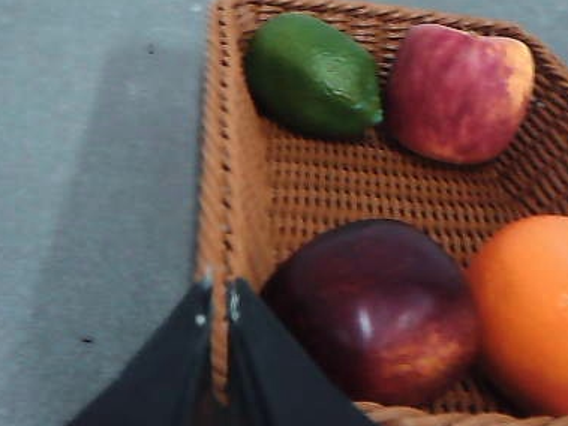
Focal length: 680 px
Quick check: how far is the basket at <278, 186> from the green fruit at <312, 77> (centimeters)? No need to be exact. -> Around 6cm.
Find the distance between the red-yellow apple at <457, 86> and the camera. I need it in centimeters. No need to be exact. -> About 33cm from the camera.
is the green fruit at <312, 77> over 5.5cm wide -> Yes.
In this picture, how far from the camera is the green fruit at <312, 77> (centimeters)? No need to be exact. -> I'd say 35cm.
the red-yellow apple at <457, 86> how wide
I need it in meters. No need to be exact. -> About 0.07m across.
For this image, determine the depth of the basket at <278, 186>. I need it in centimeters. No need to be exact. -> Estimated at 33cm.
